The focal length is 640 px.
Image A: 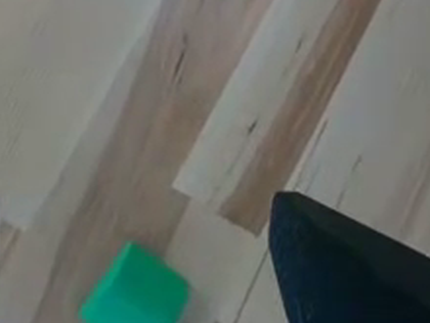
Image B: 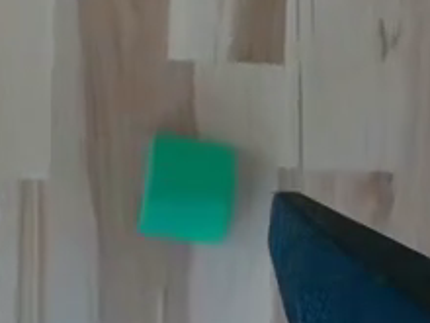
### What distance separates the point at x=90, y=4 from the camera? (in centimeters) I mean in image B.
23.7

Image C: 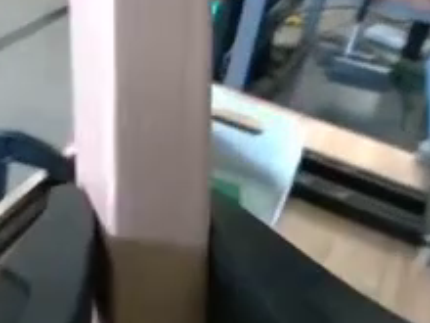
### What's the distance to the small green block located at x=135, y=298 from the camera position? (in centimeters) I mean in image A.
25.6

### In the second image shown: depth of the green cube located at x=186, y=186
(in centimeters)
23.4

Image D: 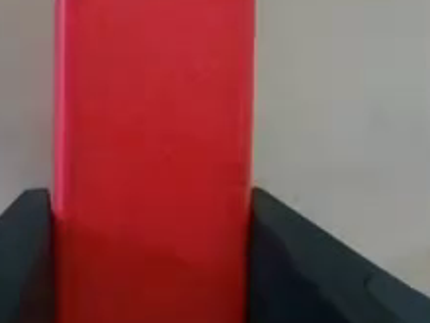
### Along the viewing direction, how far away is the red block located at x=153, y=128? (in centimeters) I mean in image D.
9.3

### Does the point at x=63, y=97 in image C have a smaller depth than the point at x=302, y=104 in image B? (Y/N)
N

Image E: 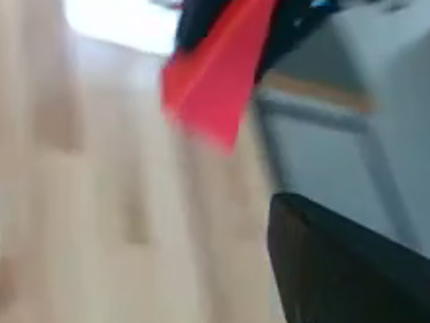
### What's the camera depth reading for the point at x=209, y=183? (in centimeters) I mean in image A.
28.4

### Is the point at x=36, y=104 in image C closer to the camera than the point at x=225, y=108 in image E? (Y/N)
N

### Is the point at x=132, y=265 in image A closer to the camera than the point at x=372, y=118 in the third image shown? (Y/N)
Y

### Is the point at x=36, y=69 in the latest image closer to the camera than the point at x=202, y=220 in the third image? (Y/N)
N

